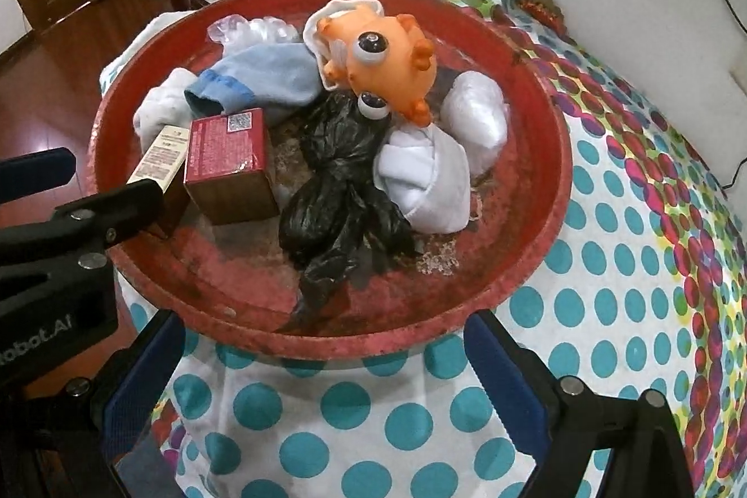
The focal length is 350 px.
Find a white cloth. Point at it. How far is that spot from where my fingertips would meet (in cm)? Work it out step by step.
Where the fingertips would meet: at (328, 310), depth: about 12.9 cm
White cloth: at (421, 168), depth: about 16.5 cm
Ahead = object depth - fingertip depth = 16.5 - 12.9 = 3.6 cm
Right of the fingertips: about 4.6 cm
Down from the fingertips: about -5.9 cm
Distance = sqrt(ahead^2 + right^2 + down^2) = sqrt(3.6^2 + 4.6^2 + (-5.9)^2) = 8.3 cm
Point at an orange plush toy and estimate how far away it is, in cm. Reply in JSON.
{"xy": [383, 56], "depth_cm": 14.4}
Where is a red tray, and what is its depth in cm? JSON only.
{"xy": [230, 283], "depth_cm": 18.1}
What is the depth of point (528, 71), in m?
0.21
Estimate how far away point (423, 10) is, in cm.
27.4
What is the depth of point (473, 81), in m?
0.20
